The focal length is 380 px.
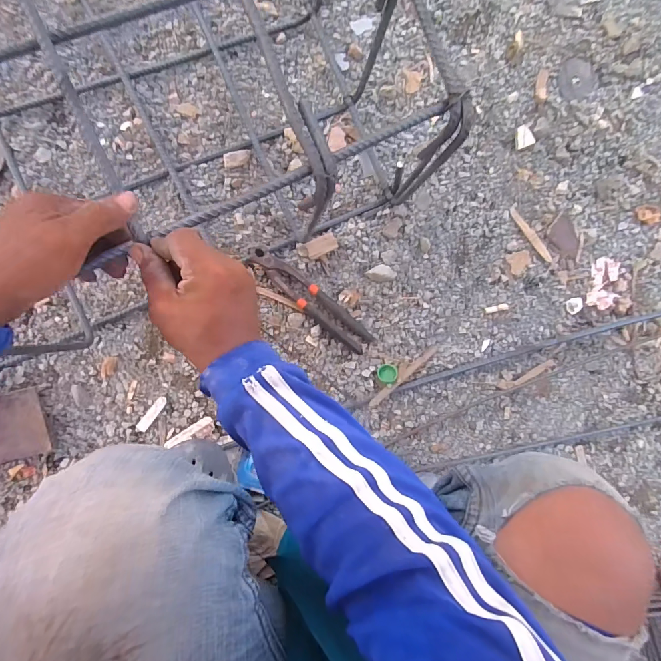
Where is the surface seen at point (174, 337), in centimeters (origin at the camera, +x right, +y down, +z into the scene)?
(-11.8, 0.5, 29.0)

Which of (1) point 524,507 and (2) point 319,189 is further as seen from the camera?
(2) point 319,189

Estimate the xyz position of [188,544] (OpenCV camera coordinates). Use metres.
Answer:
(-0.079, 0.120, 0.215)

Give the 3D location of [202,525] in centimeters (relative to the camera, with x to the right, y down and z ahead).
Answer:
(-7.6, 11.6, 22.9)

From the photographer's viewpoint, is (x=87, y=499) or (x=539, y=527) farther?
(x=539, y=527)

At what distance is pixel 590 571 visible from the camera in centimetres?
23.9

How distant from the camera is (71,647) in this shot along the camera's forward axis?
183mm

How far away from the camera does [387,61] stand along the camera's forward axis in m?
0.617

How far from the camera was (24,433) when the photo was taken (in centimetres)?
52.1

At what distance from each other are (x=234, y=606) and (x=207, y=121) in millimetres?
617

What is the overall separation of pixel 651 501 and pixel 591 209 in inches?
20.33

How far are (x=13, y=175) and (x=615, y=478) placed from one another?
105.3 centimetres

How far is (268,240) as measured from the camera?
0.599 m

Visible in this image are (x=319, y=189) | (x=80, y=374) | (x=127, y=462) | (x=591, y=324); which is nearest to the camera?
(x=127, y=462)

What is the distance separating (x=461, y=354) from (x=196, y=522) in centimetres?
50.0

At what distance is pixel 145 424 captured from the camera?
56.9 centimetres

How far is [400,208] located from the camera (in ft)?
2.009

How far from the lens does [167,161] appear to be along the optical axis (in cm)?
57.1

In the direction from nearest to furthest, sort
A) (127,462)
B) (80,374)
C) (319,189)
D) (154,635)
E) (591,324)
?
(154,635)
(127,462)
(319,189)
(80,374)
(591,324)

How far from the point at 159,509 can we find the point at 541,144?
743 mm

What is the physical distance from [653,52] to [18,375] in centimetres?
115.0

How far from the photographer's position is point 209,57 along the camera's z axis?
0.585m

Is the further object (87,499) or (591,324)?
(591,324)
